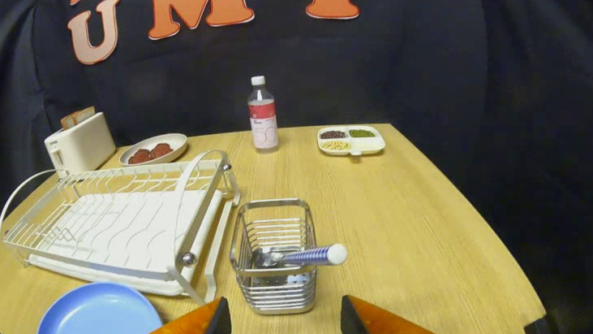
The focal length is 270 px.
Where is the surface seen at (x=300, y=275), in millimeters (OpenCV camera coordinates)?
(4, 103, 204)

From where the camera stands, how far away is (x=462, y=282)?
229mm

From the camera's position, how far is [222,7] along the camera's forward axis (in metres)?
0.608

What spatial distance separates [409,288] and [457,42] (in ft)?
2.583

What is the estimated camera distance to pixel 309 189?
17.21 inches

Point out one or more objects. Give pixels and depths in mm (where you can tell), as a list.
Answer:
- table (427, 249): 287 mm
- round light-blue plate (95, 318): 189 mm
- white wire dish rack (119, 224)
- blue-striped handle (302, 256): 178 mm

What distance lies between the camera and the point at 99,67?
0.687 meters

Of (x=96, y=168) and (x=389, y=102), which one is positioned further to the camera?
(x=389, y=102)

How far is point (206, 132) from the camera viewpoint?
82.6 centimetres

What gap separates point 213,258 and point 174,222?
0.102 metres

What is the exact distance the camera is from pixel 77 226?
0.348 m

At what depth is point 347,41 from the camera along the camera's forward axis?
26.02 inches

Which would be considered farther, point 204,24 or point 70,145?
point 204,24

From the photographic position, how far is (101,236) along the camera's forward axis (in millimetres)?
326

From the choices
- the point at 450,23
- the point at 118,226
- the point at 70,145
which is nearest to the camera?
the point at 118,226

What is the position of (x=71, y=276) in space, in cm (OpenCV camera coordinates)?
(-32.3, 17.0, 24.6)

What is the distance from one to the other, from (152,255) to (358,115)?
69.3 centimetres

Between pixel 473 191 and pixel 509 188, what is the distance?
0.537ft
